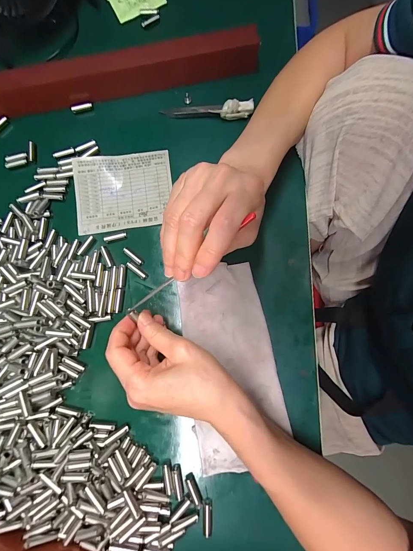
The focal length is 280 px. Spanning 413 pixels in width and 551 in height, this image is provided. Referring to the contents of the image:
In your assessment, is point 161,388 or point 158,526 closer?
point 161,388

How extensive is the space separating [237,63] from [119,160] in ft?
0.57

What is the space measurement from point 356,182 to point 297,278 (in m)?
0.10

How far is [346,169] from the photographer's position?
0.25 metres

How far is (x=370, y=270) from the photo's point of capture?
1.178 feet

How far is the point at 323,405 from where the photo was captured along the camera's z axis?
43.5 cm

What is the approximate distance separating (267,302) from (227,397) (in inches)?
4.39

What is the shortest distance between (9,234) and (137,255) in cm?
14.3

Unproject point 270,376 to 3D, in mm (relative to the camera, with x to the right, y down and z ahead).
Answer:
(62, 99, 272)

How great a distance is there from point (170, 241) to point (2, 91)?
291 millimetres

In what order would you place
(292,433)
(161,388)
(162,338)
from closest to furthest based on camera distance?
1. (161,388)
2. (162,338)
3. (292,433)

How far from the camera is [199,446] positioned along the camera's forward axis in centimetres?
26.7

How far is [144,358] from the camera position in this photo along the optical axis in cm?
25.5

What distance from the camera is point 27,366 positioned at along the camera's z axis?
26.4 cm

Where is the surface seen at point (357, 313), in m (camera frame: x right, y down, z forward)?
(0.203, 0.051, 0.375)

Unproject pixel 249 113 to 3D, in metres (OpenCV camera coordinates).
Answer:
(0.049, -0.185, 0.317)

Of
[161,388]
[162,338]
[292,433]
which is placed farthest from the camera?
[292,433]

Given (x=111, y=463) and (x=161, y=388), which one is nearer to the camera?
(x=161, y=388)

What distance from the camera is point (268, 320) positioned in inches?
11.27

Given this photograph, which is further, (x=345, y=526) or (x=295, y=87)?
(x=295, y=87)

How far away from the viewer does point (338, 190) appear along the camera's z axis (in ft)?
0.88

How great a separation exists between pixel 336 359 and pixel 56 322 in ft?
1.28

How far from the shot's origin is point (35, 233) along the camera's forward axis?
0.988ft
